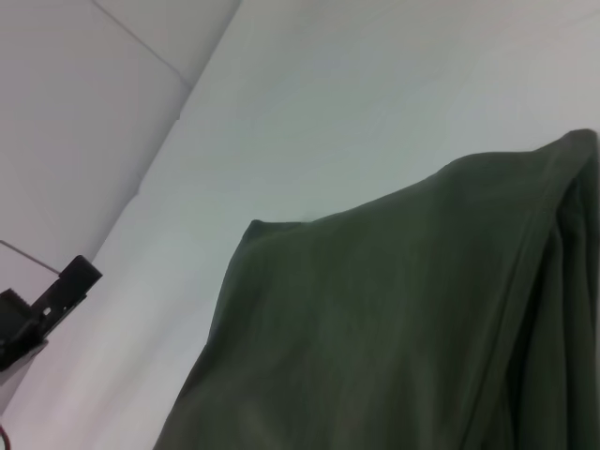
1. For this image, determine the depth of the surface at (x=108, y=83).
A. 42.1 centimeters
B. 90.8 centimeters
B
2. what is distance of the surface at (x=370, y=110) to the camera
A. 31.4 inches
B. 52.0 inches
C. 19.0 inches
C
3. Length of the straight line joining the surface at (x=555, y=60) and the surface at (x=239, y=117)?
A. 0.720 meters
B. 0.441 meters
B
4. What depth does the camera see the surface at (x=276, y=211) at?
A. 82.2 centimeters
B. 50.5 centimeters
B
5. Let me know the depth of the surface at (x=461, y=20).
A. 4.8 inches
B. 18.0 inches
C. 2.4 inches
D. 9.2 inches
B
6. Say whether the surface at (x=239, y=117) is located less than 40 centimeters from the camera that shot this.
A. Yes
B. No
B
